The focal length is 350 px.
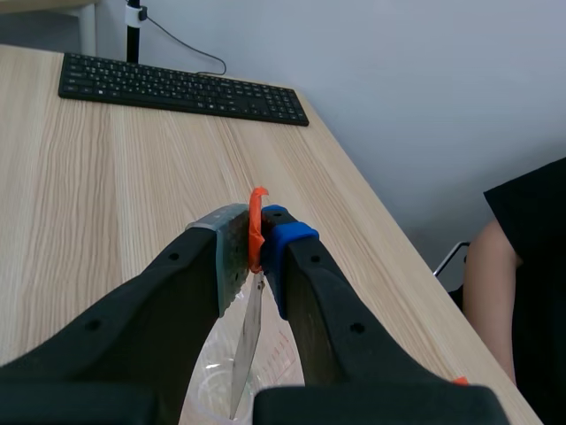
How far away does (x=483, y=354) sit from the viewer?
1.358 ft

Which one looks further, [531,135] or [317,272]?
[531,135]

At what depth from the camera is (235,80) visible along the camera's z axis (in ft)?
2.229

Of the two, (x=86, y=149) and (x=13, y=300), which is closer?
(x=13, y=300)

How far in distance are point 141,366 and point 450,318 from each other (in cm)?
45.3

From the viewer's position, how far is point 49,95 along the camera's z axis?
495 mm

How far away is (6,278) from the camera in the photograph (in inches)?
11.84

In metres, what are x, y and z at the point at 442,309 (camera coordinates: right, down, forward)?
(0.199, 0.128, 0.446)

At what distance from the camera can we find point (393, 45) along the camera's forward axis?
0.668 metres

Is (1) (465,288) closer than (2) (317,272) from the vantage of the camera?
No

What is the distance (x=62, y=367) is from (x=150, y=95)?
0.576 m

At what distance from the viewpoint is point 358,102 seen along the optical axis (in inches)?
29.58

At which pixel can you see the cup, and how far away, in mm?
(213, 390), 291 mm

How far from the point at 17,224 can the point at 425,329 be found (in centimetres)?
45.9

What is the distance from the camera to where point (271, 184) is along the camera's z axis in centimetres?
51.4

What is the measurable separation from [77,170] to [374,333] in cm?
44.7

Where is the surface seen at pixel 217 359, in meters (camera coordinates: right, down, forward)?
(-0.064, 0.134, 0.310)

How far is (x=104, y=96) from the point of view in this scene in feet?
1.694

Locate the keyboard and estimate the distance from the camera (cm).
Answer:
[178,88], 59.2 cm

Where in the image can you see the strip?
(246, 350)
